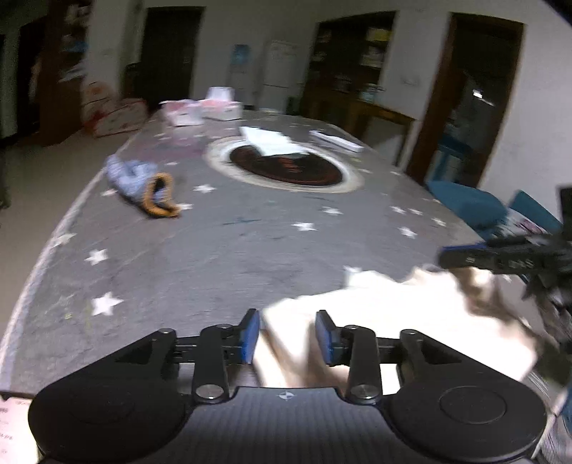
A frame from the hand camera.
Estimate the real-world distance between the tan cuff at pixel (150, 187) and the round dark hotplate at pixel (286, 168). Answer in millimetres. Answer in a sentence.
The direct distance between the tan cuff at pixel (150, 187) and the round dark hotplate at pixel (286, 168) works out to 292 mm.
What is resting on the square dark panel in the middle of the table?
The panel is round, with something white on it.
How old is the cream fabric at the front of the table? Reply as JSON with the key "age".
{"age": "can't tell from the photo"}
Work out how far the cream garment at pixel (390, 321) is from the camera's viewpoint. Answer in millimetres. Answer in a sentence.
The camera is separated from the cream garment at pixel (390, 321) by 197 mm.
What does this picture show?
Black grippers are at a grey table patterned with white stars, with a pale cream cloth in front, a small bluish cloth and a round dark panel further back, and a room with doorways behind.
